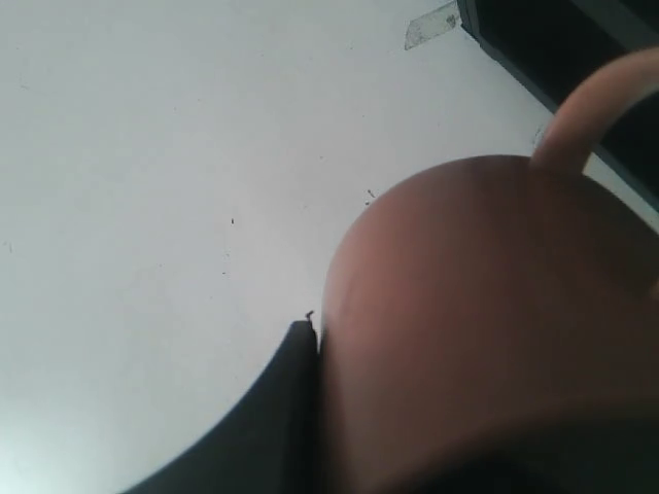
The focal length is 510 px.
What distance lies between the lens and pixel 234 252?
0.421 meters

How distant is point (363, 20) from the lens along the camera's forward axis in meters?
0.408

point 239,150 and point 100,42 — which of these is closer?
point 239,150

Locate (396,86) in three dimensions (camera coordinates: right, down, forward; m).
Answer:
(0.053, -0.105, 0.390)

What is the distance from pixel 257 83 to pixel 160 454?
319mm

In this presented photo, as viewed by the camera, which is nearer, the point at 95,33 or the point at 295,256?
the point at 295,256

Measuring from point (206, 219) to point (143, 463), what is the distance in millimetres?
207

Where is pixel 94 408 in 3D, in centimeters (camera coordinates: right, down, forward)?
(-20.4, 16.0, 44.7)

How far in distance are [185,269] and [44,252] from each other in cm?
16.4

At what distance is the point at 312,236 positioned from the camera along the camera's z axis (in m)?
0.397

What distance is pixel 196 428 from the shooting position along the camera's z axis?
16.15 inches

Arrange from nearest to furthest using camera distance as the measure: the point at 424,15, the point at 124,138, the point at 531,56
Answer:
the point at 531,56
the point at 424,15
the point at 124,138

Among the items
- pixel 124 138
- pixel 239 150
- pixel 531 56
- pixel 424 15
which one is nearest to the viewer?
pixel 531 56

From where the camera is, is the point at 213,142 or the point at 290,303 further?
the point at 213,142

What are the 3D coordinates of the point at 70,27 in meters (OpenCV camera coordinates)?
(-0.265, -0.203, 0.528)

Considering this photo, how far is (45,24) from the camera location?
1.780 ft

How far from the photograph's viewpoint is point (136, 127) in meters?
0.478

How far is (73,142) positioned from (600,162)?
463mm

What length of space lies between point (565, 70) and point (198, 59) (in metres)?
0.306

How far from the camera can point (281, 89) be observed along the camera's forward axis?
0.427 m

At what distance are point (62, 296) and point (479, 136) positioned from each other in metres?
0.398

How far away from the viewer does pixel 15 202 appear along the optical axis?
0.520 meters

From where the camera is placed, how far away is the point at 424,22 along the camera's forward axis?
1.276ft
